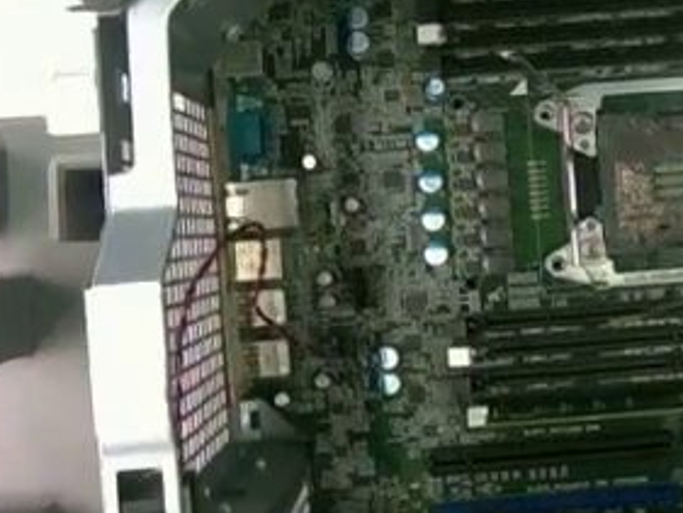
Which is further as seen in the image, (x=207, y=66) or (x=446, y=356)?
(x=446, y=356)

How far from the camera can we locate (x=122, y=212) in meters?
0.228

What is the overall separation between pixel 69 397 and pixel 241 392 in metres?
0.081

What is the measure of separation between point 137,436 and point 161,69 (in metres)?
0.082

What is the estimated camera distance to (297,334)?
1.183 ft

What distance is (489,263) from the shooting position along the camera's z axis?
1.153 ft

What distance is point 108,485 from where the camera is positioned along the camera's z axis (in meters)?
0.217

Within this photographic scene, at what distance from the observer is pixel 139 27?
22.6 cm

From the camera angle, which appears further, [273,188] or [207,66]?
[273,188]

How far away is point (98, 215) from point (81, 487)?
4.13 inches

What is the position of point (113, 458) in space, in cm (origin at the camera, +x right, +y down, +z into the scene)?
(-4.8, 4.3, 21.6)

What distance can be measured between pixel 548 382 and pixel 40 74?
228mm

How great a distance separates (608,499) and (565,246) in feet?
0.307

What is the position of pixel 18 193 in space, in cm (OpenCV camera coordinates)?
(-12.2, -2.5, 38.5)

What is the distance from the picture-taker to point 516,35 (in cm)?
34.9

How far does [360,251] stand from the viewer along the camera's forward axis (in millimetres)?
360

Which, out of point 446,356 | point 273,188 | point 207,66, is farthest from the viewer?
point 446,356

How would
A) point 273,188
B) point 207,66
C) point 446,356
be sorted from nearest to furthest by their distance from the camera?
point 207,66 → point 273,188 → point 446,356

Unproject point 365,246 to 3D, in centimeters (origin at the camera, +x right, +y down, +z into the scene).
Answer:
(1.0, -0.4, 36.0)

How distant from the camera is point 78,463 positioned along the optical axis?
38.6 cm

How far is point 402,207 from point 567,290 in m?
0.068

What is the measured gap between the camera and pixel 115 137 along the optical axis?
229mm
